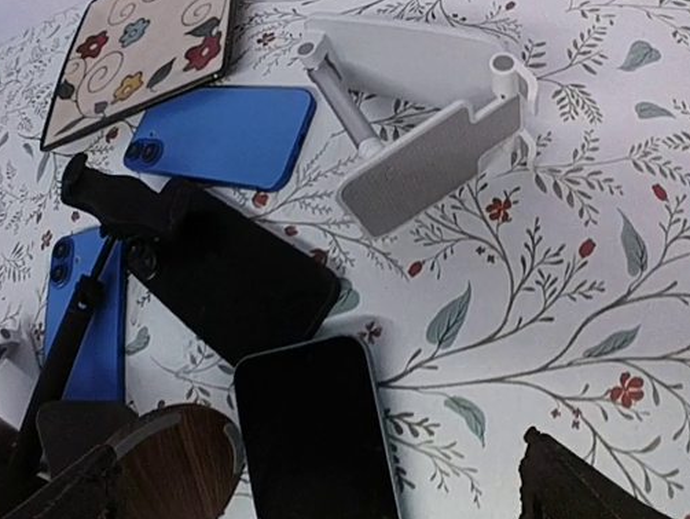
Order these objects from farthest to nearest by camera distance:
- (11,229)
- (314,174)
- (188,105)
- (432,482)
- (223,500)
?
(11,229) > (188,105) > (314,174) > (223,500) > (432,482)

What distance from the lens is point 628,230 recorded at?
197 millimetres

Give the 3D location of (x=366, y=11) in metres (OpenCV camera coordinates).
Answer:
(0.017, -0.171, 0.293)

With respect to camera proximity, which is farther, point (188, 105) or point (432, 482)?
point (188, 105)

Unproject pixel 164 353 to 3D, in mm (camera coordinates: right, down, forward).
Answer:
(-107, 57, 262)

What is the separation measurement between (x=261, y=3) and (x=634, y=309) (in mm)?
337

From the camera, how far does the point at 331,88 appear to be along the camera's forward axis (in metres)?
0.227

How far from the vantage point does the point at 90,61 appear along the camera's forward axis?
1.258ft

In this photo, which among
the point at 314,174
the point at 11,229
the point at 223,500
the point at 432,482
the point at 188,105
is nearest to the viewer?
the point at 432,482

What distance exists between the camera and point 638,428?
0.170 m

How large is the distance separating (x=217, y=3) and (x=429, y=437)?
34.4cm

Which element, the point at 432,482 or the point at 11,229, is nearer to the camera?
the point at 432,482

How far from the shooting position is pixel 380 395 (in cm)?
21.4

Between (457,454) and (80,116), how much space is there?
15.33 inches

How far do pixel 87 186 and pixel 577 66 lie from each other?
0.291 metres

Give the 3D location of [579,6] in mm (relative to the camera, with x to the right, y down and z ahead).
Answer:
(150, -155, 240)

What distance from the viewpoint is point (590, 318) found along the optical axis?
19.2cm

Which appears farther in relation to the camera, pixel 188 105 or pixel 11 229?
pixel 11 229

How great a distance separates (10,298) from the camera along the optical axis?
1.093ft

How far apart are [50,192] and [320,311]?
29.0cm

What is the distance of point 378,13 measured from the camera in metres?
0.289

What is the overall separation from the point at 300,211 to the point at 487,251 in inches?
4.12

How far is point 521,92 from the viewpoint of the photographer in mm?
181
